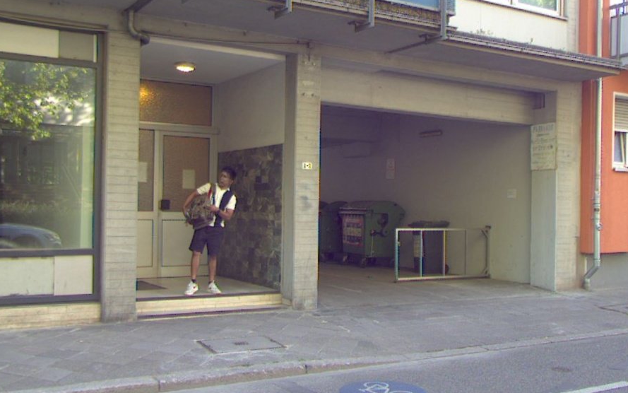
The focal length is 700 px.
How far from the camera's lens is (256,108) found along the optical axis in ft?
33.7

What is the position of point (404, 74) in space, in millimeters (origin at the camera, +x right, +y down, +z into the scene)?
(1433, -1866, 11174)

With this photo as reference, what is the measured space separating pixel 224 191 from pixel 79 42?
260 centimetres

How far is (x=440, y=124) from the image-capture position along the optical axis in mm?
14850

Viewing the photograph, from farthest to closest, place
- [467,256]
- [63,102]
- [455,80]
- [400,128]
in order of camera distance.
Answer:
1. [400,128]
2. [467,256]
3. [455,80]
4. [63,102]

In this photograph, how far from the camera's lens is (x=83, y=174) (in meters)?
8.59

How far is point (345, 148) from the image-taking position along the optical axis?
56.7 feet

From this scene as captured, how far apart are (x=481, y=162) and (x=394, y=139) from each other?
2765mm

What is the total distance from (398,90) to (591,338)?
467cm

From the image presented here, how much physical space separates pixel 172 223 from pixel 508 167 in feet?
21.0

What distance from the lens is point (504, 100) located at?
488 inches

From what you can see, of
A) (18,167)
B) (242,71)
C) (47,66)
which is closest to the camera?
(47,66)

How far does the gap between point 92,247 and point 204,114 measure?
13.4ft

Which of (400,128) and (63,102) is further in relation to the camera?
(400,128)

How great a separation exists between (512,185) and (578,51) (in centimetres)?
289

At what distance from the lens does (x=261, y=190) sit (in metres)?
10.1

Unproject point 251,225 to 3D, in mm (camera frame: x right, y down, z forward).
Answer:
(-939, 414, 10283)

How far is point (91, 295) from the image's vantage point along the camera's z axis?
806 centimetres

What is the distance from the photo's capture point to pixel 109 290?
26.4 feet

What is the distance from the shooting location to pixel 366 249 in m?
15.3

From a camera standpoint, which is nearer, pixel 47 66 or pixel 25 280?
pixel 25 280

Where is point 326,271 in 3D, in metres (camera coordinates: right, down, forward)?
(0.22, 1.36, 13.12)

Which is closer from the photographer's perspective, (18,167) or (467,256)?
(18,167)
